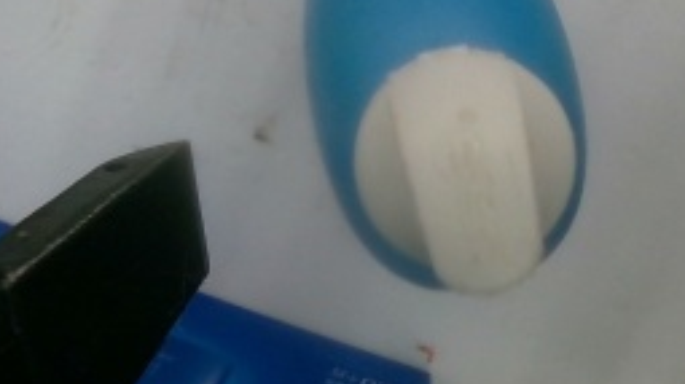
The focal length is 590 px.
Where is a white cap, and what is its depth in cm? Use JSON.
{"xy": [463, 146], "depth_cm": 7.8}
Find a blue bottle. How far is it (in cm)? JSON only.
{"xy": [447, 108], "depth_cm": 7.9}
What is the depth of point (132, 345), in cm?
7.7
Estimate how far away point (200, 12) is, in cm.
26.0
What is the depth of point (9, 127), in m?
0.267
